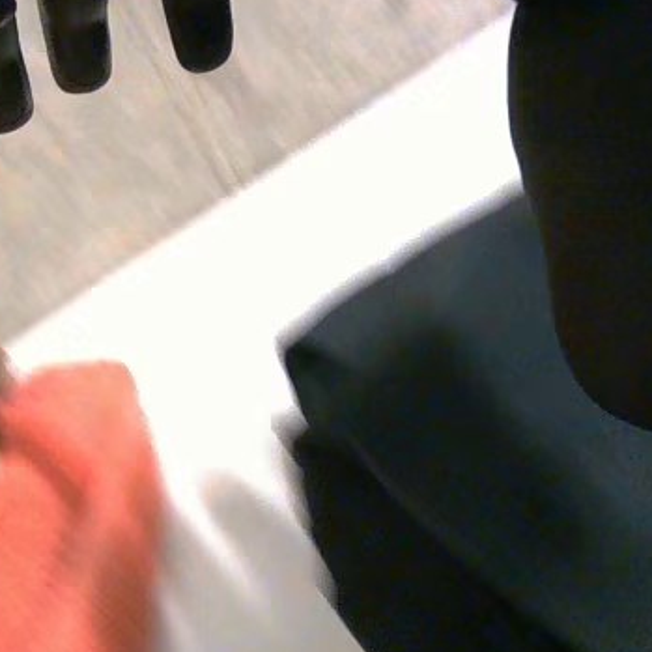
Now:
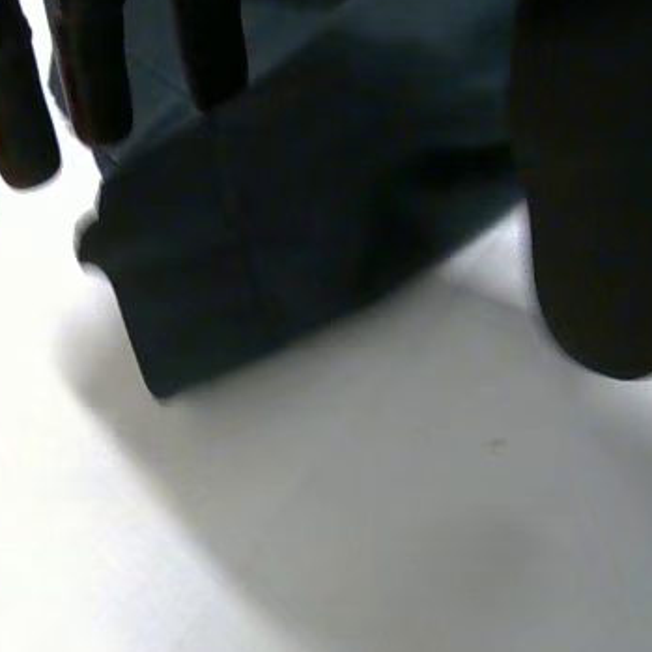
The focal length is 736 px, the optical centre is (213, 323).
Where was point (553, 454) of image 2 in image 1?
out of view
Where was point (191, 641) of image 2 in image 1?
out of view
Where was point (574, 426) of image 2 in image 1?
out of view
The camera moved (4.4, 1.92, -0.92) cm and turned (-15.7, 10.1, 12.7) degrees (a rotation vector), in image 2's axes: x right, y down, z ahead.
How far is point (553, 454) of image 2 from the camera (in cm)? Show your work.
Same point in image 1: out of view, so can't triangulate
Estimated depth ≈ 13.2 cm
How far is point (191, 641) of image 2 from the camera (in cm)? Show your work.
Same point in image 1: out of view, so can't triangulate
Estimated depth ≈ 13.8 cm
